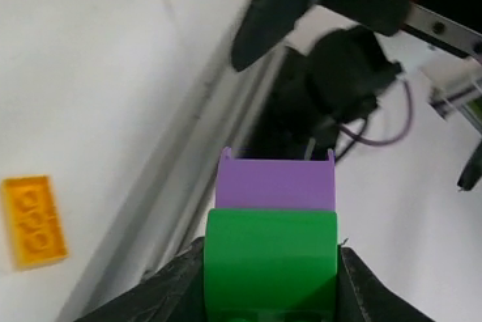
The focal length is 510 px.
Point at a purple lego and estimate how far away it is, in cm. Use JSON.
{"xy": [248, 185], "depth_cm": 14.4}
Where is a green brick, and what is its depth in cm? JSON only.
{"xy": [269, 258], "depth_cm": 12.2}
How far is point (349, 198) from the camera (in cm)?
63.7
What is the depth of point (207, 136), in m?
0.532
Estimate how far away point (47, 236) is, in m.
0.367
